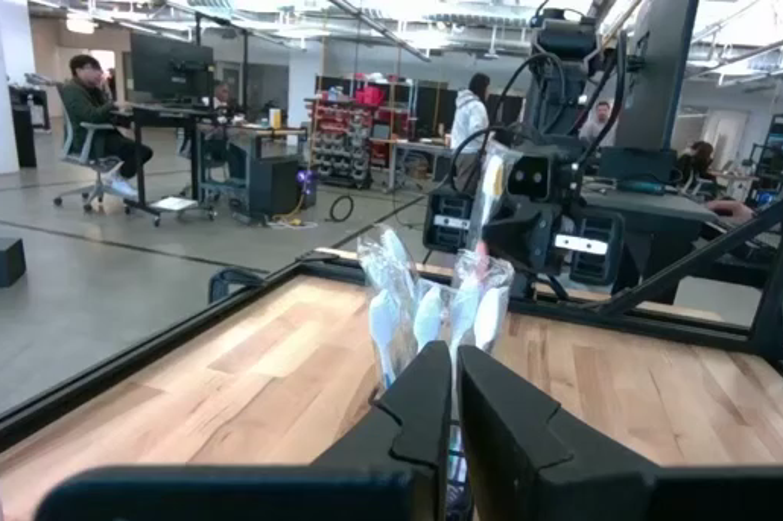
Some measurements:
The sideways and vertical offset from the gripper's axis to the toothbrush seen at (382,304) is 1.0 in to the left and 2.0 in down.
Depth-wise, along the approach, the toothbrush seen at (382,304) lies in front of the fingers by 5.9 in.
